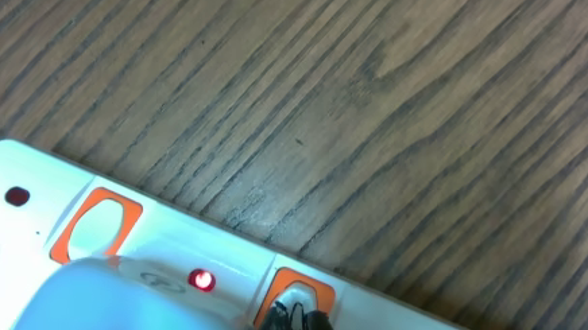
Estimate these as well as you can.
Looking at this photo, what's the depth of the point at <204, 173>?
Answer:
The camera is 13.6 cm from the point at <204, 173>.
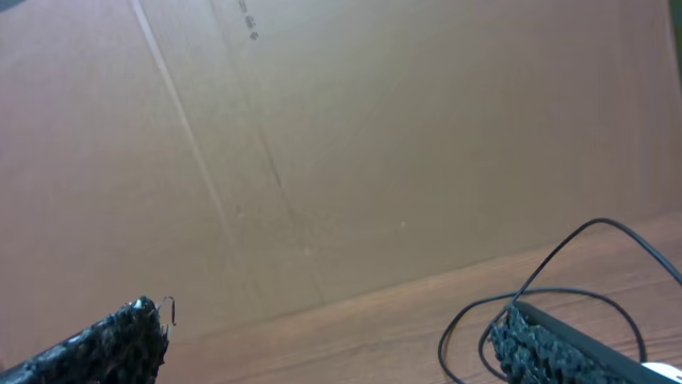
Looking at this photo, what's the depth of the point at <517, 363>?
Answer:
The camera is 8.8 cm from the point at <517, 363>.
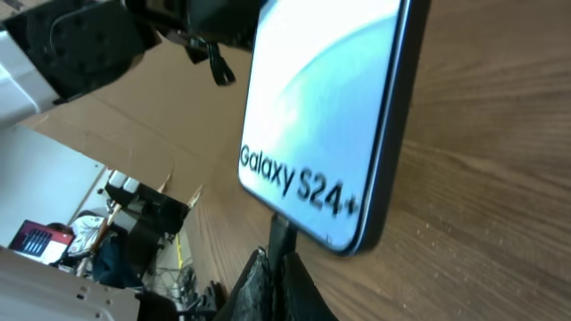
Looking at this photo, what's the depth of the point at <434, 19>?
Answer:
The camera is 44.9 cm from the point at <434, 19>.
